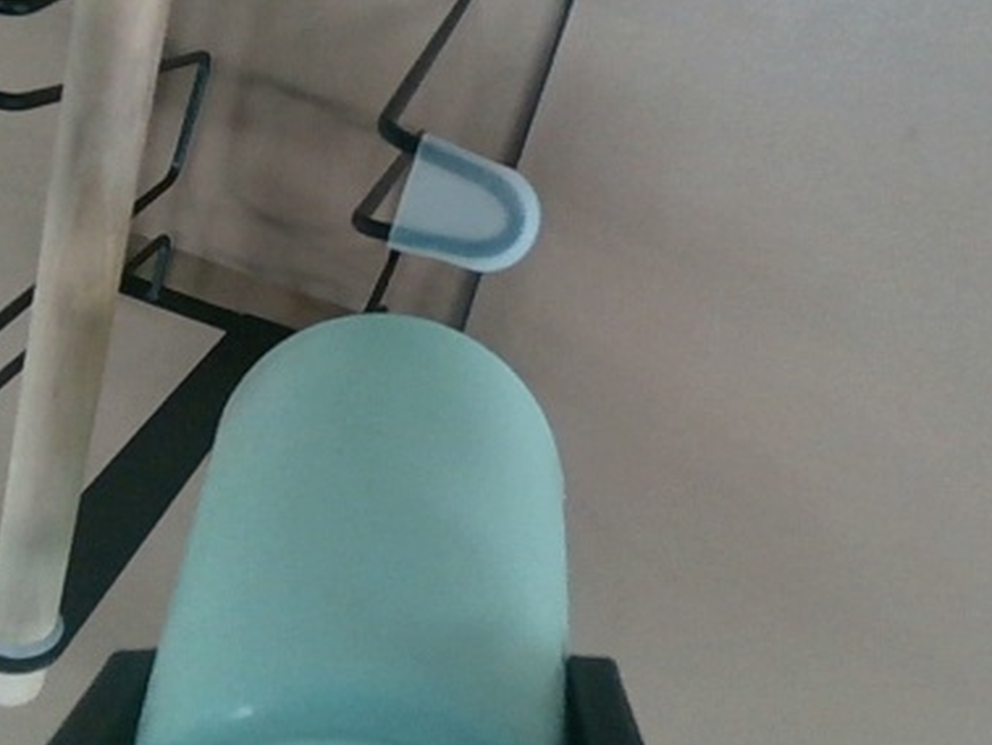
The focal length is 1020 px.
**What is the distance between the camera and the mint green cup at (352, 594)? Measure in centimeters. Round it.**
13 cm

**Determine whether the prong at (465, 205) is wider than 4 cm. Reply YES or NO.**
NO

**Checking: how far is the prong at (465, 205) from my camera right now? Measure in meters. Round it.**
0.18 m

